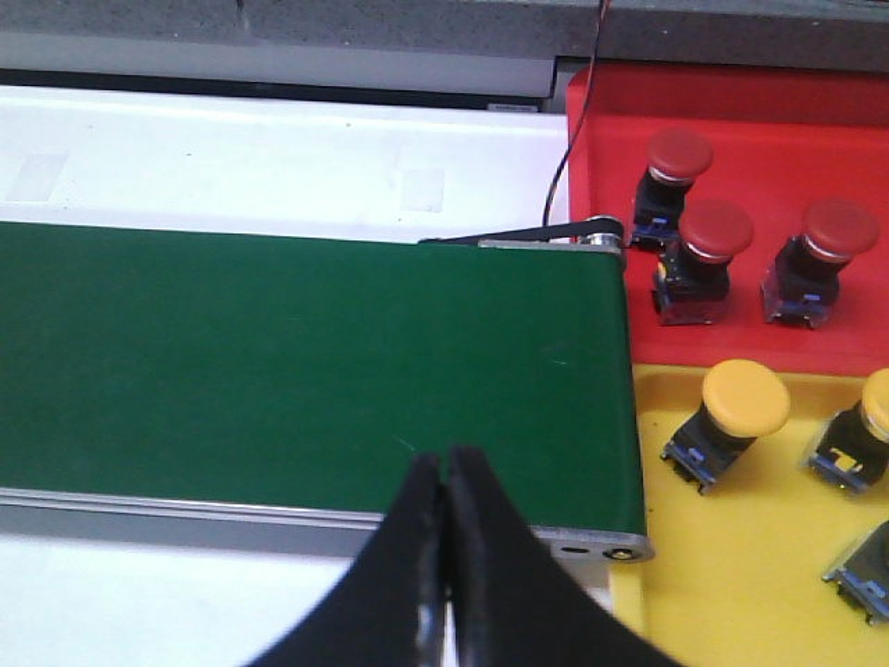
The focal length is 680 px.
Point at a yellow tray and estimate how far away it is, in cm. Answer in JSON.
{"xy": [732, 591], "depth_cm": 33.4}
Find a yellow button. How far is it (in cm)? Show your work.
Position in the image: (745, 396)
Edges: (703, 398), (788, 398)
Span in the image = 788 - 703 = 85 px
True span ≈ 3.7 cm
Depth = focal length · true span / span in the image = 680 · 3.7 / 85 = 29.6 cm
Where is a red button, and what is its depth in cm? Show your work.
Position in the image: (681, 153)
Edges: (649, 153), (711, 153)
Span in the image = 711 - 649 = 62 px
True span ≈ 3.5 cm
Depth = focal length · true span / span in the image = 680 · 3.5 / 62 = 38.4 cm
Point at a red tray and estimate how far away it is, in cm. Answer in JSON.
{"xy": [798, 138], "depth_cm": 50.6}
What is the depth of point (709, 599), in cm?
33.2
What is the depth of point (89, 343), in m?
0.338
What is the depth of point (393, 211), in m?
0.477
